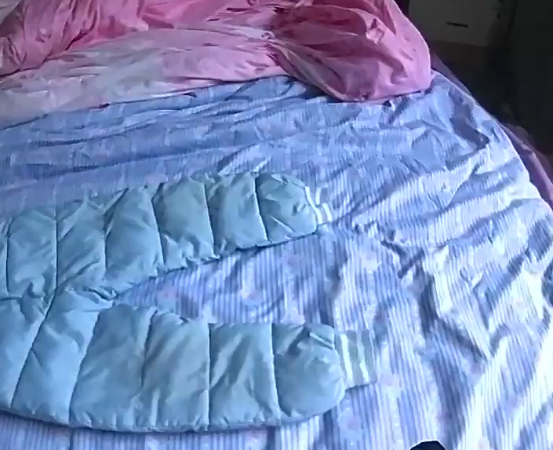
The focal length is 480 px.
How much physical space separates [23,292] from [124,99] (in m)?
0.44

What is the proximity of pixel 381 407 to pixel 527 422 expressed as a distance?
0.18 m

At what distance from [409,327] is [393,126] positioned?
1.334 ft

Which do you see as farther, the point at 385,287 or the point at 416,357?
the point at 385,287

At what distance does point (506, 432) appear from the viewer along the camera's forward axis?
1.496 ft

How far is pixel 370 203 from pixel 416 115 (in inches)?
11.03

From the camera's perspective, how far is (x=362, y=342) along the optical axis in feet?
1.64

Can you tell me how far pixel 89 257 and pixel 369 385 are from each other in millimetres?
365

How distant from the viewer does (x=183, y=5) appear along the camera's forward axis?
3.255 feet

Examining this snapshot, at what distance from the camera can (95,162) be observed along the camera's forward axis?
0.72 meters

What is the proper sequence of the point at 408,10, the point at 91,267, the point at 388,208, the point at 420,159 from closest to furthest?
the point at 91,267, the point at 388,208, the point at 420,159, the point at 408,10

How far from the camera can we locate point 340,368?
471mm

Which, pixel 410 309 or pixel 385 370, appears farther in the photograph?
pixel 410 309

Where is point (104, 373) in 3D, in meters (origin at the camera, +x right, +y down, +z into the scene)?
(-0.177, 0.153, 0.462)

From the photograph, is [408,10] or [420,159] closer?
[420,159]

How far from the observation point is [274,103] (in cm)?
85.6

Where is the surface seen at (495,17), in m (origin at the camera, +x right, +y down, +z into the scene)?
(1.015, -0.962, 1.900)

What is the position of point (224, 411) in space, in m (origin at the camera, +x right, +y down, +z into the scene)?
(-0.048, 0.181, 0.443)

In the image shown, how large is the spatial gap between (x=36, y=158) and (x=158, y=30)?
38.4 centimetres

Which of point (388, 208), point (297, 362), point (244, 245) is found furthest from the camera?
point (388, 208)

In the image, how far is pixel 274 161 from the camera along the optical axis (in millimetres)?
741

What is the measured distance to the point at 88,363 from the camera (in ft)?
1.54

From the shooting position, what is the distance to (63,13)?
86.8 cm
